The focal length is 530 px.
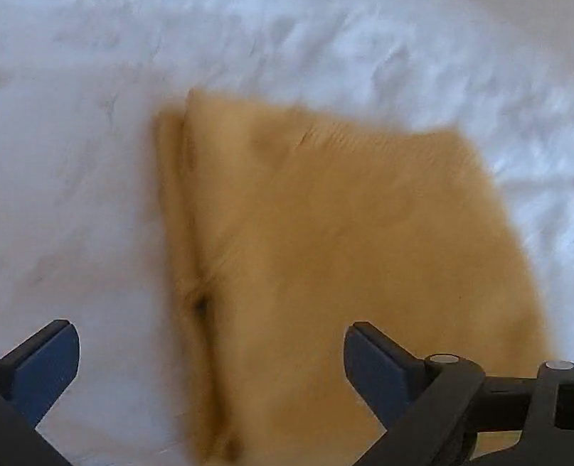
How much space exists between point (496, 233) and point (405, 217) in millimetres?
63

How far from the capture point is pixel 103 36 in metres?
0.40

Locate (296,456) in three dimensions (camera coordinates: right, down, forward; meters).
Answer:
(0.005, 0.084, 0.187)

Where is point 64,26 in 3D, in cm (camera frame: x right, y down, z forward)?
(-18.2, -17.4, 38.9)

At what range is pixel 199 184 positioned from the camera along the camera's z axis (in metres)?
0.27

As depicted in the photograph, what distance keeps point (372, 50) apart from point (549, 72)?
0.963 feet

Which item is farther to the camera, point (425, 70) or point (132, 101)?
point (425, 70)

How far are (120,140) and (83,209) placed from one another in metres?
0.07

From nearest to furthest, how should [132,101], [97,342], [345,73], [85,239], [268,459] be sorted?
[268,459], [97,342], [85,239], [132,101], [345,73]

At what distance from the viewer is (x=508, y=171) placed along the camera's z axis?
0.42 meters

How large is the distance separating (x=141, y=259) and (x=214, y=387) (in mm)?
81

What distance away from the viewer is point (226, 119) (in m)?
0.31

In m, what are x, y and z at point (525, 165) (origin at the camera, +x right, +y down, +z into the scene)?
(0.219, -0.059, 0.443)

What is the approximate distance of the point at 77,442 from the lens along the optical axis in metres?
0.18

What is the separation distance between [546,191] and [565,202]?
0.84 inches

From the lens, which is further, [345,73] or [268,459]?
[345,73]

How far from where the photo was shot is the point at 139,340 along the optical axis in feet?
0.72

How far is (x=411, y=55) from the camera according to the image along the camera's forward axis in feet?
1.74

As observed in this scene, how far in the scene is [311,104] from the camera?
405mm

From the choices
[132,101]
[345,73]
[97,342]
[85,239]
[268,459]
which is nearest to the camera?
[268,459]

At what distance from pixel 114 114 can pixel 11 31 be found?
0.14 m

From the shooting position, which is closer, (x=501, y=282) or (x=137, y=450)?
(x=137, y=450)

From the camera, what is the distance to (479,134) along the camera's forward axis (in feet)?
1.50
